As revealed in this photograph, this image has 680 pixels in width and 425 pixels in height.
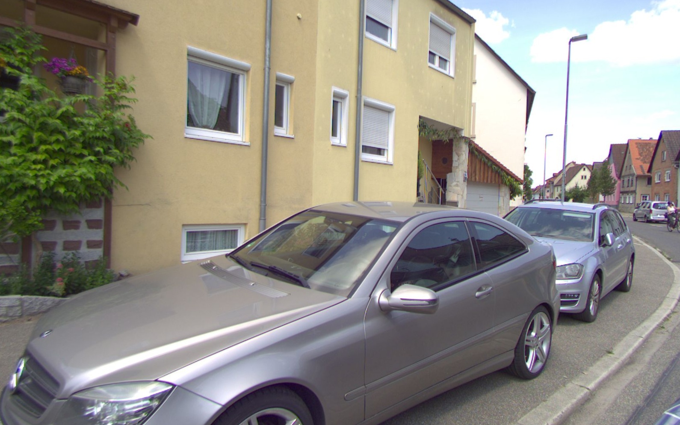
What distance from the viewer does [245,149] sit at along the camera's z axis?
735 centimetres

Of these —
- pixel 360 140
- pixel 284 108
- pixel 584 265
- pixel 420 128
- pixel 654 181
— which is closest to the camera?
pixel 584 265

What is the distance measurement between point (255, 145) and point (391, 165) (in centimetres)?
410

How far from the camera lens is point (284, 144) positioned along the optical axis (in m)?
7.97

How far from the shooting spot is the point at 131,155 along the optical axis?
234 inches

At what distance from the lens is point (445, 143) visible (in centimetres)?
1425

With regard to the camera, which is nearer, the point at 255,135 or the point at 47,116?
the point at 47,116

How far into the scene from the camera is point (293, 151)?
815 cm

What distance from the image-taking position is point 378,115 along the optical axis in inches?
401

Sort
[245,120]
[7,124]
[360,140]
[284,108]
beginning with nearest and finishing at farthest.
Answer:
[7,124] → [245,120] → [284,108] → [360,140]

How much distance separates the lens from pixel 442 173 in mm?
14356

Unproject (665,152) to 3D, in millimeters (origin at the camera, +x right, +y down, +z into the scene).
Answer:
(41926, -7440, 54885)

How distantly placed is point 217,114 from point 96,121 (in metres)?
3.95

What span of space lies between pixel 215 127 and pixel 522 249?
22.3 ft

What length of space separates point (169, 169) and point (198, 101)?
1.31 metres

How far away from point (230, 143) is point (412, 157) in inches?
218

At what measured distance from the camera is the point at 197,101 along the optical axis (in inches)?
274

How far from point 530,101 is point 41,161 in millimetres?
24369

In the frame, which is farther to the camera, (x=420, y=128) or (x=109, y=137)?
(x=420, y=128)

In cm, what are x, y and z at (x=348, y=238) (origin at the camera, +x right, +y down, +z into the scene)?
(8, 23, 394)

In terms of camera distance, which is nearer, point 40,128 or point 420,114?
point 40,128

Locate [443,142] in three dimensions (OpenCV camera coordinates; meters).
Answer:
(3.48, -2.29, 14.30)

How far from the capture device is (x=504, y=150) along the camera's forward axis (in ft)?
74.1
